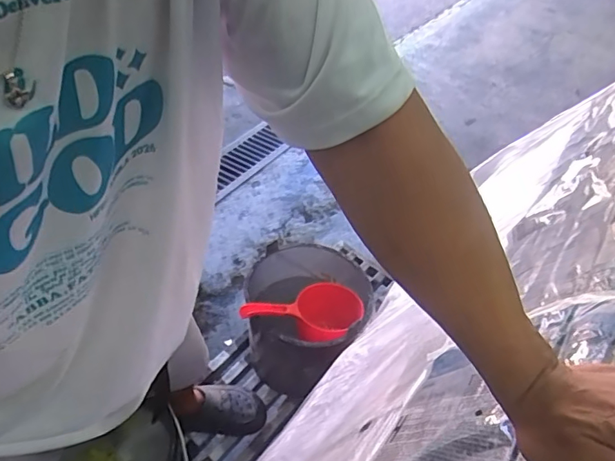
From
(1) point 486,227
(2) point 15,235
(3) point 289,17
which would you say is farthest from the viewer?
(1) point 486,227

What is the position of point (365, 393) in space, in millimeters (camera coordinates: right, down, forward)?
(87, 243, 737)

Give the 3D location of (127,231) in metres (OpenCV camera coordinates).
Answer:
(-0.128, 0.001, 0.353)

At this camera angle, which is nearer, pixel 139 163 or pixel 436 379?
pixel 139 163

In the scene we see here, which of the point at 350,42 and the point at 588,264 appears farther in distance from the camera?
the point at 588,264

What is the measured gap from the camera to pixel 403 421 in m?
0.516

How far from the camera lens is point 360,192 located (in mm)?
337

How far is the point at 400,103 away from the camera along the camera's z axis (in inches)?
12.27

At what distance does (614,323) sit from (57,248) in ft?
1.358

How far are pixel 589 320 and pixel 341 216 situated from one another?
2.366 m

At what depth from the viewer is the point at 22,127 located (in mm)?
216

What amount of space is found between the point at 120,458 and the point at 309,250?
2.129 feet

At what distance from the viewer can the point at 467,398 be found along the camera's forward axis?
45.0 cm

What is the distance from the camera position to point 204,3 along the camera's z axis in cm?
27.3

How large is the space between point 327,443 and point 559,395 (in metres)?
0.475

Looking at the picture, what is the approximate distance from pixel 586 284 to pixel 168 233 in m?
0.387

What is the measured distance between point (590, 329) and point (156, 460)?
812 millimetres

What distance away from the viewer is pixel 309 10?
10.89 inches

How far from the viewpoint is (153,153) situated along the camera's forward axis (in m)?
0.312

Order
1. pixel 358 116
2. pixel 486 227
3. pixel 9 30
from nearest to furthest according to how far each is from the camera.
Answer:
pixel 9 30, pixel 358 116, pixel 486 227

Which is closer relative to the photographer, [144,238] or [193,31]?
[193,31]

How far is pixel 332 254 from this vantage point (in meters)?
1.289

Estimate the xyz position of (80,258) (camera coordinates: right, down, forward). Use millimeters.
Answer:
(-138, 17, 302)
